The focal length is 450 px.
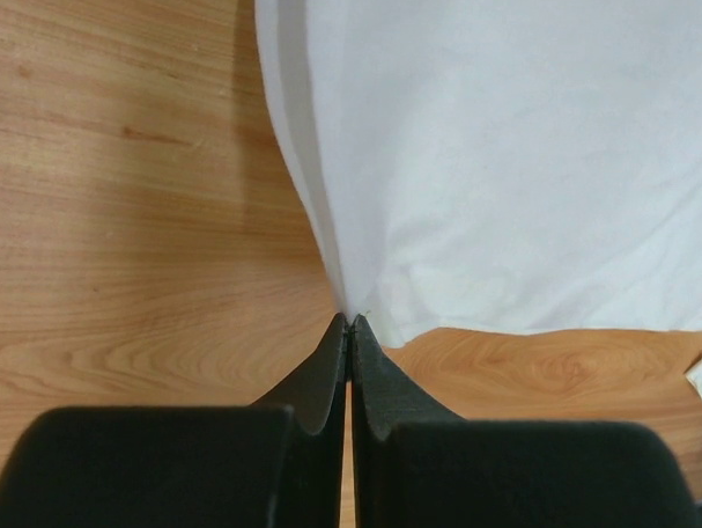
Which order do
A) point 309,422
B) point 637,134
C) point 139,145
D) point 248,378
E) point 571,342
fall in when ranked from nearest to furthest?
point 309,422
point 139,145
point 248,378
point 637,134
point 571,342

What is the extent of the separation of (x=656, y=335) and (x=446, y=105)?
0.25 meters

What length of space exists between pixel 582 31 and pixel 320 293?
0.16 metres

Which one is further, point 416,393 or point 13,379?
point 13,379

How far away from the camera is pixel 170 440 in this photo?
0.104ft

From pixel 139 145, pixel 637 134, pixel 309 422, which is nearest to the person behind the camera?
pixel 309 422

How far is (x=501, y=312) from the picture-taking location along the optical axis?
23.9cm

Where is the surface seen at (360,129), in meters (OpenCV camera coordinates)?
(0.004, -0.051, 0.173)

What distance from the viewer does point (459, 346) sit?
238 millimetres

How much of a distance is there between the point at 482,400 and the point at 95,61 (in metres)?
0.24

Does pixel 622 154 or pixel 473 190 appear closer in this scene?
pixel 473 190

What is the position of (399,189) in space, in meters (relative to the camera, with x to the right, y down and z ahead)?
(0.020, -0.031, 0.189)

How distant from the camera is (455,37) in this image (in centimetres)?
17.3

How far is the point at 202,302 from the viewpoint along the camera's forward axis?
0.17 metres

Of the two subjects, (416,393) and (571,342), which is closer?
(416,393)

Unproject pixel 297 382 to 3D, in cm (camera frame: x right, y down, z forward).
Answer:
(-1.1, 2.4, 9.0)

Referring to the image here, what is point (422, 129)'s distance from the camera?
183 millimetres

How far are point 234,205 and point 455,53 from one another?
104 millimetres

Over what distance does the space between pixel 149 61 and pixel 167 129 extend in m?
0.02

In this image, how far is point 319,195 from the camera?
17.4 centimetres

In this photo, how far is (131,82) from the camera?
13.6cm

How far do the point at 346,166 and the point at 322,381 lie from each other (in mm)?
106

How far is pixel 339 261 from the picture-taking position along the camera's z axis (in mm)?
180
